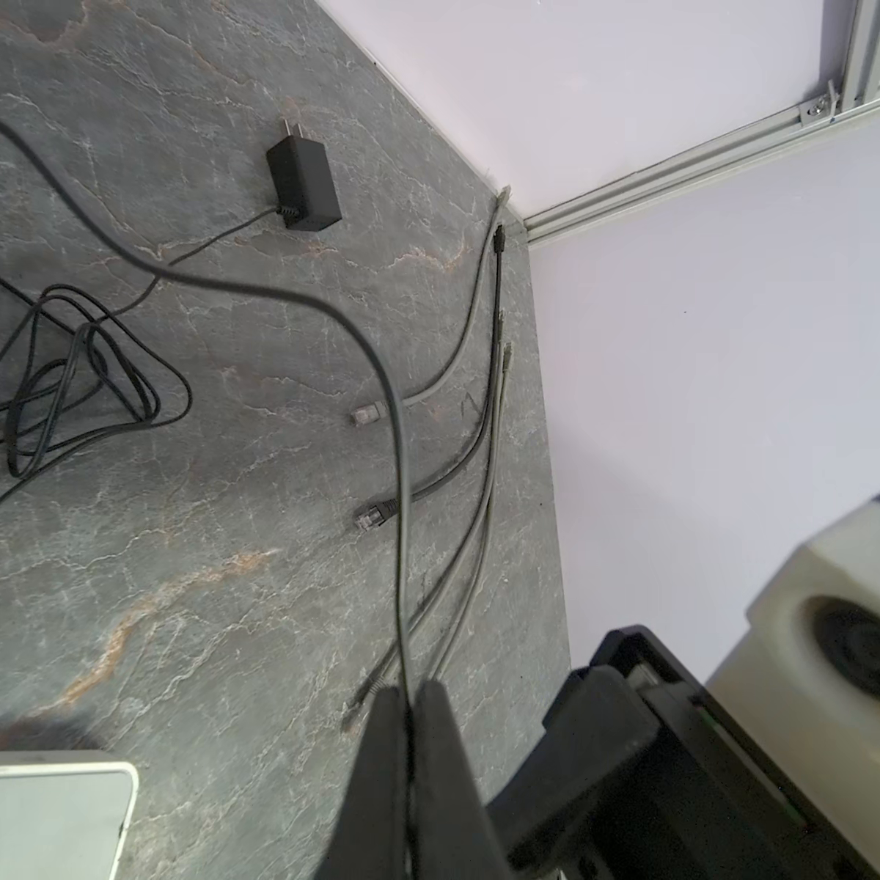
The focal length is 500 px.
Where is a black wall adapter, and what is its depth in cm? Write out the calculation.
Pixel: (309, 206)
Endpoints: (275, 185), (330, 172)
Span in the image = √((330 − 275)² + (185 − 172)²) = 57 px
Physical span ≈ 3.8 cm
Distance from the camera = focal length × physical span ÷ span in the image = 500 × 3.8 ÷ 57 = 33.3 cm
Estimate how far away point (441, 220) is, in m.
0.529
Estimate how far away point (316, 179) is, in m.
0.333
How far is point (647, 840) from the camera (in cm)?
13.6
